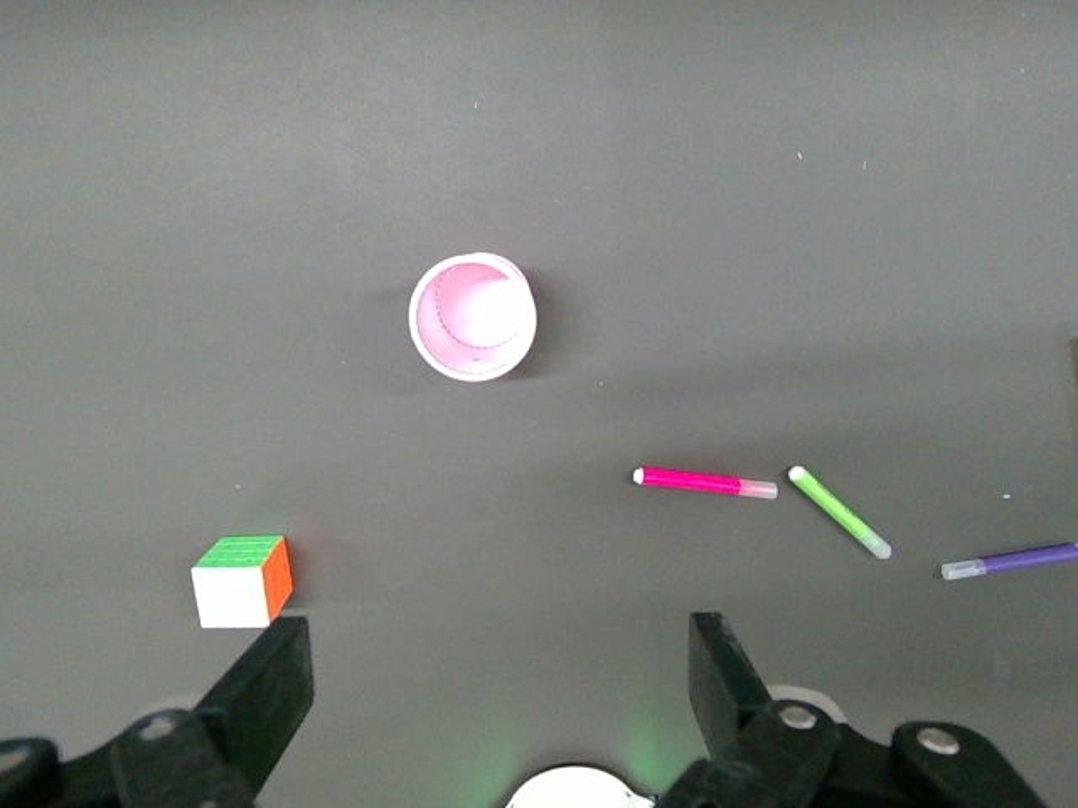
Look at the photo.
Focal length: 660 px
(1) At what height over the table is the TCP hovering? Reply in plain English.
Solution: The tool tip's height over the table is 42.2cm.
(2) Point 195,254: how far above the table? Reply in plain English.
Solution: Measured up from the table, point 195,254 is at 0.0cm.
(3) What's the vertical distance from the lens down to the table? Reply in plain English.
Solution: The lens's height over the table is 56.3cm.
